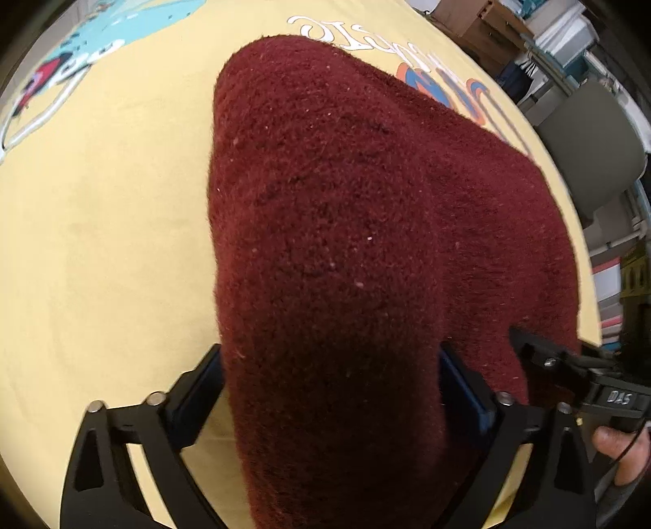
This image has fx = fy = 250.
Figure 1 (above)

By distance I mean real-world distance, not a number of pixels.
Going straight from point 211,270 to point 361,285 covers 86 mm.
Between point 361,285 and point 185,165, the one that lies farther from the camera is point 185,165.
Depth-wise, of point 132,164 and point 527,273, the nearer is point 132,164.
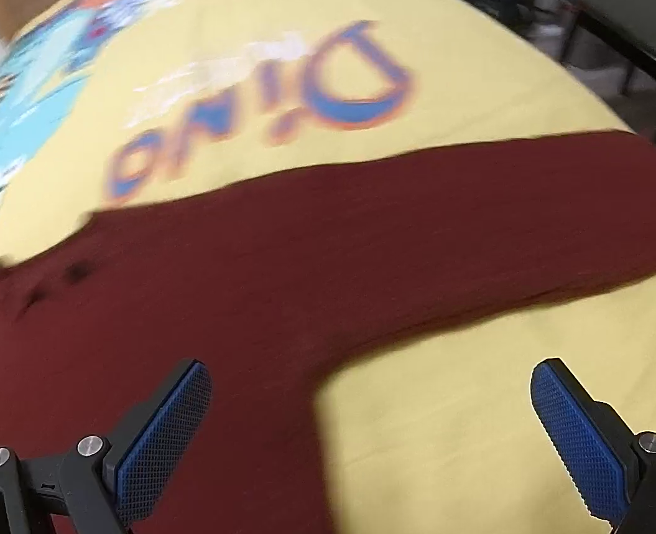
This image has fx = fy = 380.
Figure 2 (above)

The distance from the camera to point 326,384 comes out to 238 mm.
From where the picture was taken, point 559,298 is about 229 mm away.
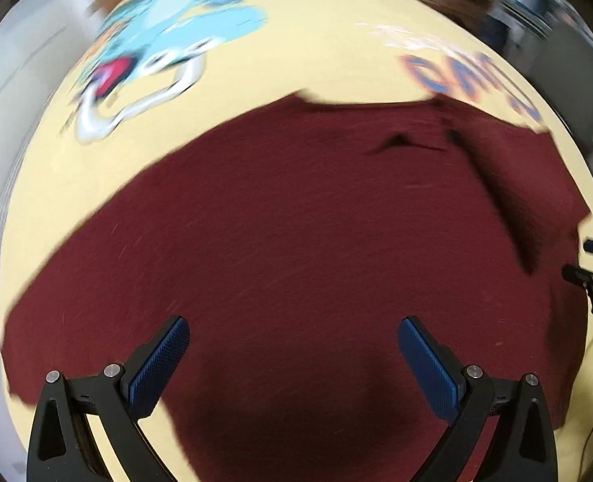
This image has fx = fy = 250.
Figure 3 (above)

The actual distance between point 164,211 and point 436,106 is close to 325 mm.
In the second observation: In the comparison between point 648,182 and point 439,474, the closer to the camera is point 439,474.
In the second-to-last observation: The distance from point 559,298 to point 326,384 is 168 mm.
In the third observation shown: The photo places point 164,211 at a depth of 198 mm.
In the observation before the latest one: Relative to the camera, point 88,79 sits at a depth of 603 mm.
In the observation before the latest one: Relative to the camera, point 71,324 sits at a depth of 288 mm.
